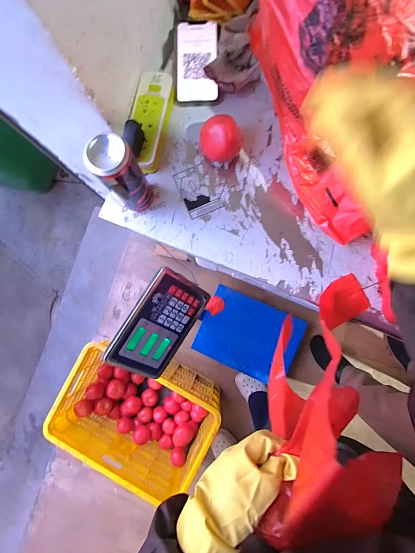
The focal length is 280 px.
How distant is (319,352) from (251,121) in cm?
91.9

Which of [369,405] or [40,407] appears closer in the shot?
[369,405]

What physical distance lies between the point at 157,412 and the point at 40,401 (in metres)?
0.785

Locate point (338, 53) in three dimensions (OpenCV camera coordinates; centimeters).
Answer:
(14.1, -24.1, 30.0)

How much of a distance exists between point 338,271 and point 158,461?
100.9cm

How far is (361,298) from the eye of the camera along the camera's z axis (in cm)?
43.4

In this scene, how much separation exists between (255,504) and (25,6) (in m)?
0.511

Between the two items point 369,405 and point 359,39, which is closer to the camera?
point 359,39

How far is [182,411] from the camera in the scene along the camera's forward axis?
1.103m

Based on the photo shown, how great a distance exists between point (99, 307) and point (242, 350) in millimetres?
767

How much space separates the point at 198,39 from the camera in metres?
0.470

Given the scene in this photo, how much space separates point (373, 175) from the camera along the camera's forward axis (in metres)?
0.200

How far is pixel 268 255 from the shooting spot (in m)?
0.444

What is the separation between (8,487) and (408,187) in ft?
6.896

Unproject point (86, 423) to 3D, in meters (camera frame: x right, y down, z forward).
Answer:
(-0.467, 0.568, 1.074)

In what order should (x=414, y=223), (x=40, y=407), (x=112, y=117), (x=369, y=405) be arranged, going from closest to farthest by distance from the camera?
(x=414, y=223) → (x=112, y=117) → (x=369, y=405) → (x=40, y=407)

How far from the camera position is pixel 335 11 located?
280 mm

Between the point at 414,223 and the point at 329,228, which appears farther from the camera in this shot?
the point at 329,228

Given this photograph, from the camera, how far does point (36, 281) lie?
1650 millimetres

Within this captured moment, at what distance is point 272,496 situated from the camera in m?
0.277

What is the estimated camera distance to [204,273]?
1047mm

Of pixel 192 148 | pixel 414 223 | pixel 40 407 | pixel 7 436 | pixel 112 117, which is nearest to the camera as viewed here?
pixel 414 223

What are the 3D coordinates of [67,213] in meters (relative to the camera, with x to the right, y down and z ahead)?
(-0.800, -0.363, 1.590)
